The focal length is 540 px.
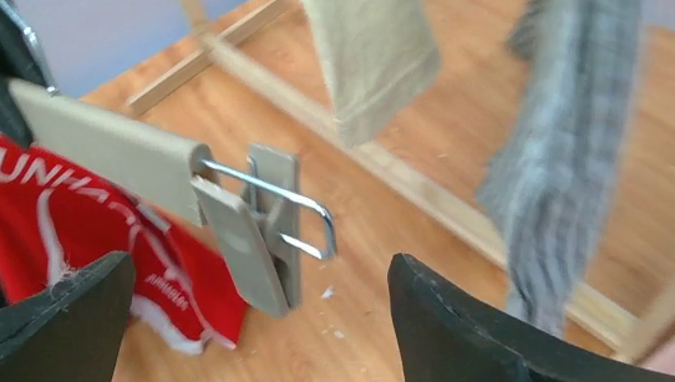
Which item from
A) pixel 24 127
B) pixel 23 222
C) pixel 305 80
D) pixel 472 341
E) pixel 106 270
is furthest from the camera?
pixel 305 80

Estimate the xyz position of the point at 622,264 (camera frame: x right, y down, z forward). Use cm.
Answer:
(23.7, 6.2, 47.3)

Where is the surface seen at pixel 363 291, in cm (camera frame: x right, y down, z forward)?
(2.2, 9.2, 49.3)

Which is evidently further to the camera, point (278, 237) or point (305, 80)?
point (305, 80)

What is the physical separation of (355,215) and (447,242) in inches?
3.68

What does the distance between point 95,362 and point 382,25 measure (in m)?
0.27

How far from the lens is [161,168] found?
17.0 cm

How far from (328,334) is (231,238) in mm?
336

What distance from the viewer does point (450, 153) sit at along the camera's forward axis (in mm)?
572

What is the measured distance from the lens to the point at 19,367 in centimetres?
8.0

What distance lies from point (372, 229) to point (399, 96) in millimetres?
199

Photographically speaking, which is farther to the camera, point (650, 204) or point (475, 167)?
point (475, 167)

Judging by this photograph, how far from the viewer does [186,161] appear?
15.8 centimetres

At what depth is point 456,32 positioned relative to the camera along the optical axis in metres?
0.68

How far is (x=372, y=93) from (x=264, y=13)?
1.528 ft

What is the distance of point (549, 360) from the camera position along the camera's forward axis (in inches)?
3.11

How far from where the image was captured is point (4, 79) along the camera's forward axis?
9.18 inches

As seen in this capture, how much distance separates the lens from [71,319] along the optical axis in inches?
3.95

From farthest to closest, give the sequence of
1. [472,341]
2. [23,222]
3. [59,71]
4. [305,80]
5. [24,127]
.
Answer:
[59,71] → [305,80] → [23,222] → [24,127] → [472,341]

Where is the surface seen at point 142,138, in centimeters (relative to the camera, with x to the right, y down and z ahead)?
(-6.5, -1.7, 17.1)

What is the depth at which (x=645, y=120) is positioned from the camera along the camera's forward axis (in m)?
0.56

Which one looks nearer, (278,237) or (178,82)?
(278,237)

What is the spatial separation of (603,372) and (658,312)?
332 millimetres
